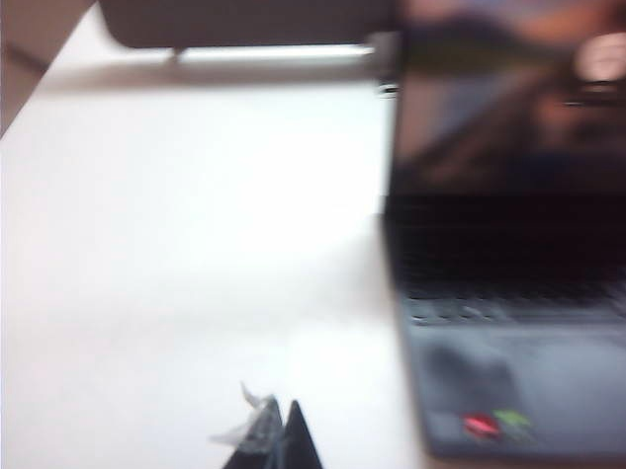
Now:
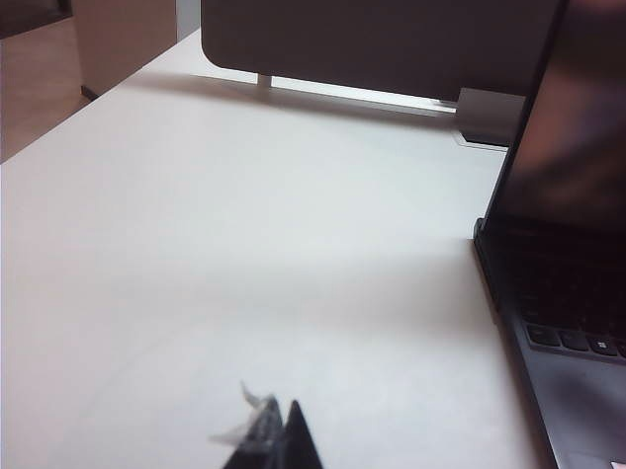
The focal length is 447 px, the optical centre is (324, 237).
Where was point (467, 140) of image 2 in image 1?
[384, 90]
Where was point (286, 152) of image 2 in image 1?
[208, 148]
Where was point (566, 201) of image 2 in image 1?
[446, 178]
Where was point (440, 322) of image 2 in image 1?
[347, 308]
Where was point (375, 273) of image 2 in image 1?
[293, 271]
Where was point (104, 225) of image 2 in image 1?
[53, 274]
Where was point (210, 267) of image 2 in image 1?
[152, 297]
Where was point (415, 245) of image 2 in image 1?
[329, 232]
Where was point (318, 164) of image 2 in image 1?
[240, 155]
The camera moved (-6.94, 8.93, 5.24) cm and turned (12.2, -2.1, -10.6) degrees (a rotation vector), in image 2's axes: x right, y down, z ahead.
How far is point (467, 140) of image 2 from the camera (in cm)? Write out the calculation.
Match in image 1: (384, 90)
Lens distortion: small
With the camera's turn undone = (384, 90) rotated by (-12.2, 2.1, 10.6) degrees = (414, 203)
Shift in y = 203 − 140 = 63 px
Pixels from centre = 203 − 237 = -34 px
Depth = (focal length × move down − pixels from centre × move ahead) / shift = (447 × 8.93 − (-34) × 5.24) / 63 = (3991.71 − (-178.16)) / 63 = 4169.87 / 63 = 66.2 cm
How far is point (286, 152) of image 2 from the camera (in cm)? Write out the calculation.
Match in image 1: (208, 148)
Lens distortion: small
With the camera's turn undone = (208, 148) rotated by (-12.2, 2.1, 10.6) degrees = (237, 227)
Shift in y = 227 − 152 = 75 px
Pixels from centre = 227 − 237 = -10 px
Depth = (focal length × move down − pixels from centre × move ahead) / shift = (447 × 8.93 − (-10) × 5.24) / 75 = (3991.71 − (-52.4)) / 75 = 4044.11 / 75 = 53.9 cm
